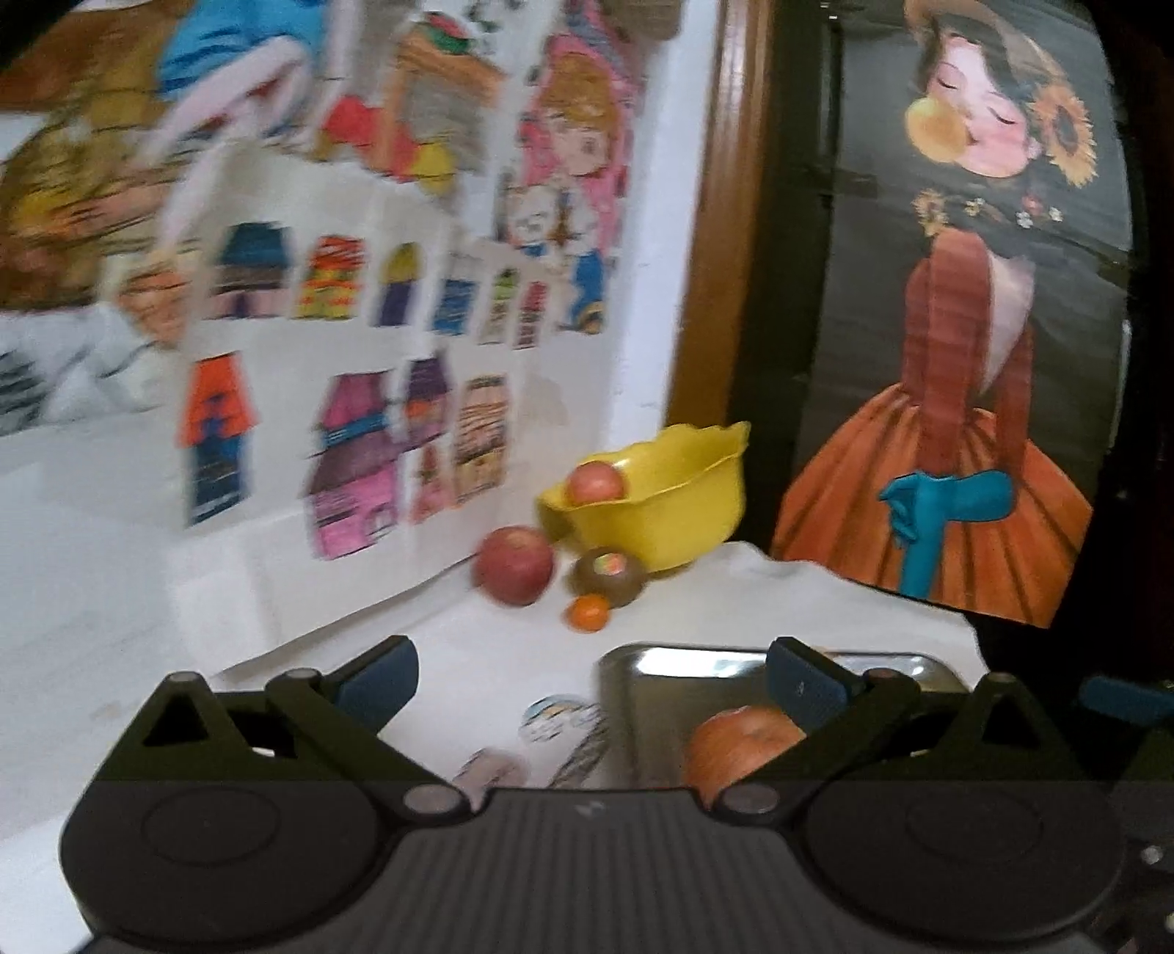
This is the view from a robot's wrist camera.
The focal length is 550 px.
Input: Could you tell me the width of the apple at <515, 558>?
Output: 6.4 cm
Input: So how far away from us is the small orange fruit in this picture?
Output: 42.9 cm
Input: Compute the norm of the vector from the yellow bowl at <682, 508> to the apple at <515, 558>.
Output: 15.4 cm
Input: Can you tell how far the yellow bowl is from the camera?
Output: 48.0 cm
